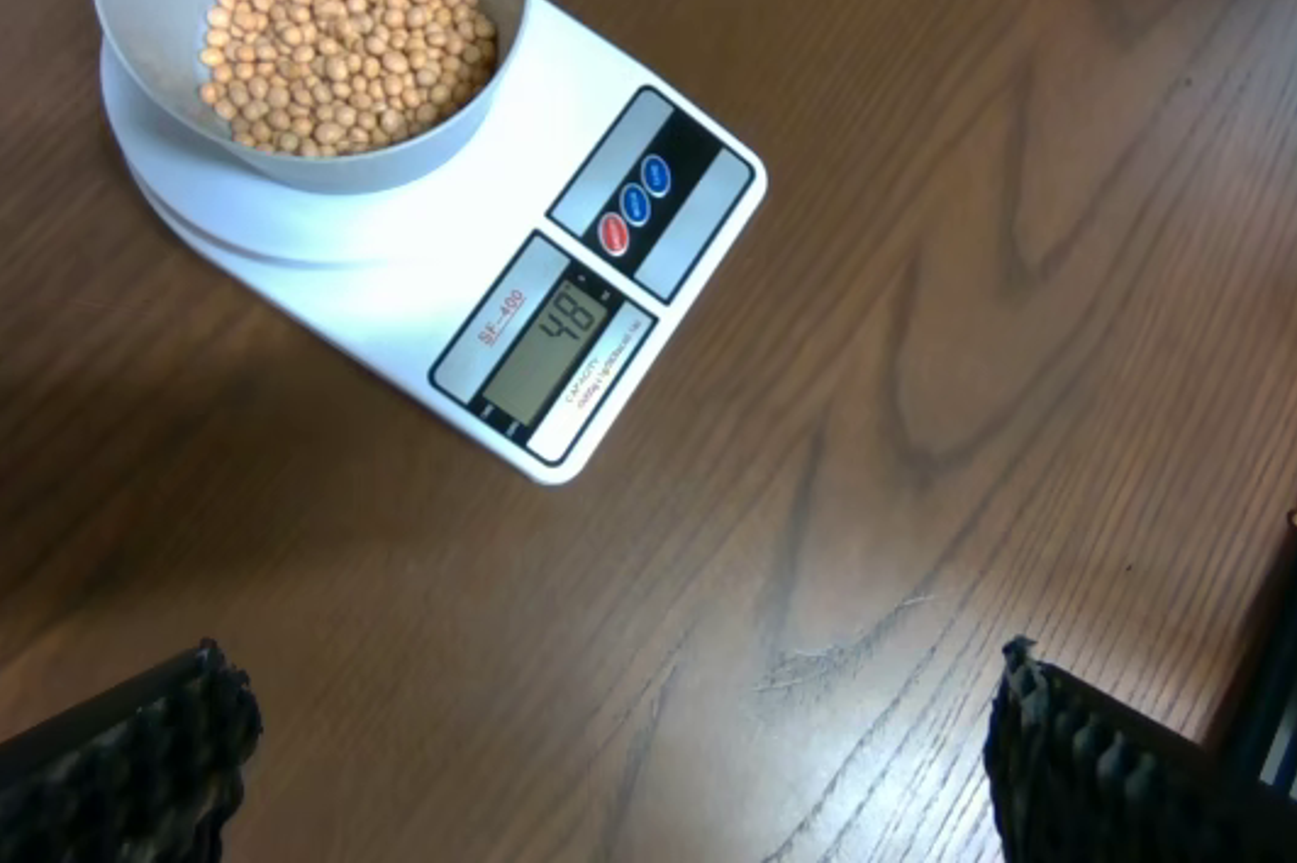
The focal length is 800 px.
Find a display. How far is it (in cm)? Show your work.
Pixel: (527, 379)
Opposite edges: (505, 409), (588, 294)
Span in pixels = sqrt((588 - 505)^2 + (409 - 294)^2) = 142 px
Real span ≈ 5.1 cm
Depth = focal length * real span / span in pixels = 800 * 5.1 / 142 = 28.7 cm
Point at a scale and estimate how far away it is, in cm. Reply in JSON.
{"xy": [501, 279], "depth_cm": 27.7}
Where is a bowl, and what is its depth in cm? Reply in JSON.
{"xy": [164, 47], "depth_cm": 23.2}
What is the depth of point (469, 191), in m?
0.27
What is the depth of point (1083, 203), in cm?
34.4
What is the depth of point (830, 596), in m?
0.30
